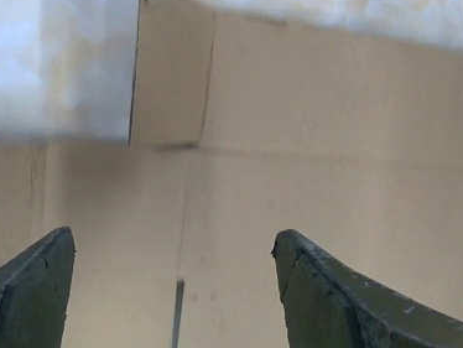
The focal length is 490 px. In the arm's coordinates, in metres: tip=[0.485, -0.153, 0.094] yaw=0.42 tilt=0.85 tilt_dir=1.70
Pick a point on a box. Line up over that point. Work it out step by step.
Box: at (414, 157)
Spot straight below the gripper: (133, 213)
Offset right in the image ≈ 0.155 m
Offset up in the image ≈ 0.023 m
Image right, in the arm's axes = (cos(yaw), sin(yaw)) = (cos(0.42), sin(0.42)) = (0.913, 0.408)
Image up, in the arm's axes = (-sin(yaw), cos(yaw)) = (-0.408, 0.913)
Move = offset right · image right + offset up · image up = 0.155 · (0.913, 0.408) + 0.023 · (-0.408, 0.913) = (0.132, 0.084) m
Target = tip + move = (0.485, -0.153) + (0.132, 0.084) = (0.617, -0.069) m
Length of the move = √(0.132² + 0.084²) = 0.156 m
Lined up to begin with (within 0.02 m)? 0.156 ≥ 0.02, so no
